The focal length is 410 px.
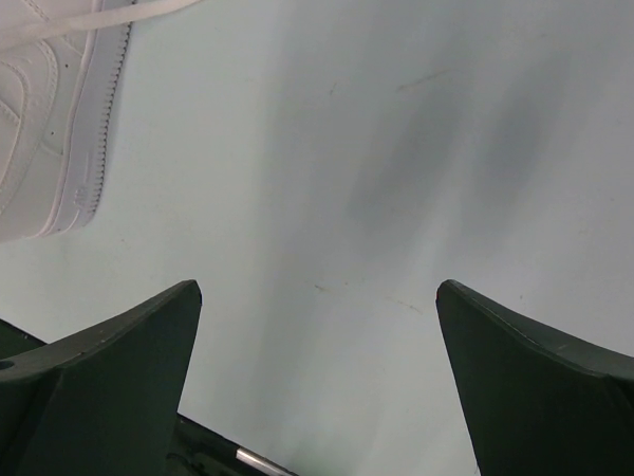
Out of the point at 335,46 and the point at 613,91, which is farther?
the point at 335,46

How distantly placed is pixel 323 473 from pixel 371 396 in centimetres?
8.8

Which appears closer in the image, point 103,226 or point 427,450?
point 427,450

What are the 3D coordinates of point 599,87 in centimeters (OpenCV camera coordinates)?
(14.3, -7.6, 20.6)

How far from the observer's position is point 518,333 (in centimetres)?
9.2

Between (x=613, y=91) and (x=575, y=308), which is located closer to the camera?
(x=613, y=91)

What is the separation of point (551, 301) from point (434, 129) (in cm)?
12.2

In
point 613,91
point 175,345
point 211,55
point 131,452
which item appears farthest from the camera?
point 211,55

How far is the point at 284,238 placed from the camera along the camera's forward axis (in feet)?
0.927

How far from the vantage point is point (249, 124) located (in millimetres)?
269

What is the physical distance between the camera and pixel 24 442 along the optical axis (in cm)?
6.3

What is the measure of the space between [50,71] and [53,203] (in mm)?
88

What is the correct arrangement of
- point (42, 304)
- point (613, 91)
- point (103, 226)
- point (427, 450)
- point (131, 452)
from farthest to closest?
1. point (42, 304)
2. point (103, 226)
3. point (427, 450)
4. point (613, 91)
5. point (131, 452)

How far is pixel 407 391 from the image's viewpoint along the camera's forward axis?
28.4 cm

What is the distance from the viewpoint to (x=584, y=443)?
0.067m

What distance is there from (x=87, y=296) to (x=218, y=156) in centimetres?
18.5

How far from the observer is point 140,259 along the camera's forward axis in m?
0.327

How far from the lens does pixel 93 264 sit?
344 mm

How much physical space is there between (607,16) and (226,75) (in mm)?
210

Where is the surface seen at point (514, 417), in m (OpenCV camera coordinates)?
(0.044, 0.040, 0.092)

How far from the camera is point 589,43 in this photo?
0.202 metres

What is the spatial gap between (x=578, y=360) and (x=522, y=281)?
0.182 metres

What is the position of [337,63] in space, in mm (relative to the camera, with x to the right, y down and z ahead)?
(12, -102, 242)
